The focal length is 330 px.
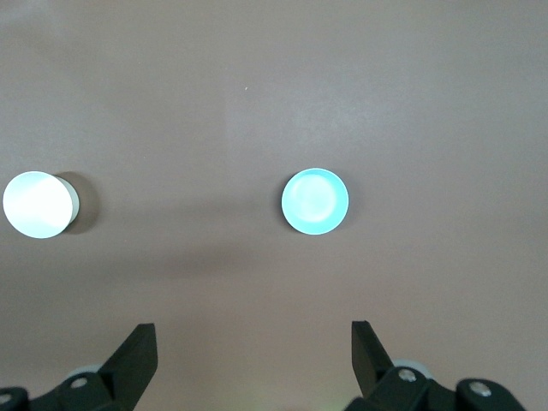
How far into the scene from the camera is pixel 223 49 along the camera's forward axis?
0.58 m

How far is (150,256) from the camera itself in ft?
2.13

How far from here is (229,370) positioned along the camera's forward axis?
2.263 feet

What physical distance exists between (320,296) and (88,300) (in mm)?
468

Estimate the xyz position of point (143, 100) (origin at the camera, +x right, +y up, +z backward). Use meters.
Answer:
(-0.241, 0.193, -0.598)

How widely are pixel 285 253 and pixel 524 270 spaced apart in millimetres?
484

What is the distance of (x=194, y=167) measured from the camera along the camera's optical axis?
620 mm

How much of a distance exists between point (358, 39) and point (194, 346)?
0.67 m

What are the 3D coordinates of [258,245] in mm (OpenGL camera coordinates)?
(-35, -75, -647)

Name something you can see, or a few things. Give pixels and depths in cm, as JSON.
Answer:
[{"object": "blue bowl", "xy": [315, 200], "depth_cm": 62.0}, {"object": "white bowl", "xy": [38, 205], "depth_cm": 59.7}]

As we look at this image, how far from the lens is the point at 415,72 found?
0.59 metres

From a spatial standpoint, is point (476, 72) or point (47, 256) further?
point (47, 256)

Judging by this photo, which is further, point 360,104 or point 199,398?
point 199,398

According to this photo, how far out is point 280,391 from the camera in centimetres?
69.9

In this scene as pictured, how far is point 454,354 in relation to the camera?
692 mm

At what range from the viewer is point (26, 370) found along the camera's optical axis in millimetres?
686

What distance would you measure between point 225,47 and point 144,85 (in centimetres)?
16.1

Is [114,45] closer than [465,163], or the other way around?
[114,45]
